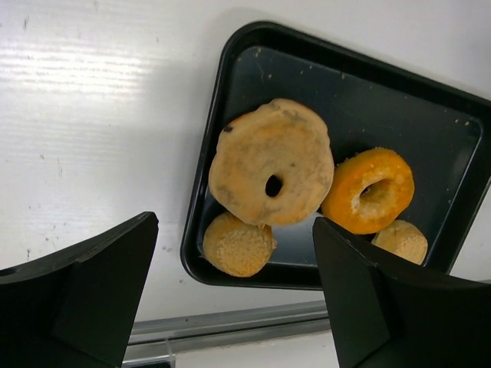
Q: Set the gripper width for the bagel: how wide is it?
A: 10.3 cm.
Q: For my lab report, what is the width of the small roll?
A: 6.6 cm.
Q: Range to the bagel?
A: 26.5 cm.
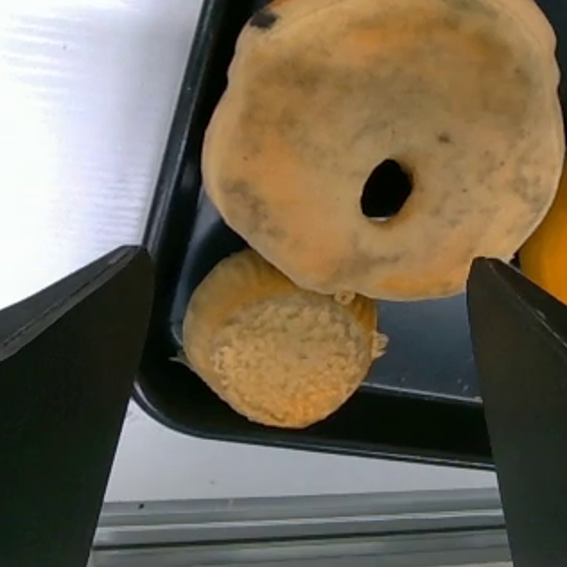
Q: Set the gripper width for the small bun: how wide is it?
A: 6.4 cm.
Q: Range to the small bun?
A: 23.1 cm.
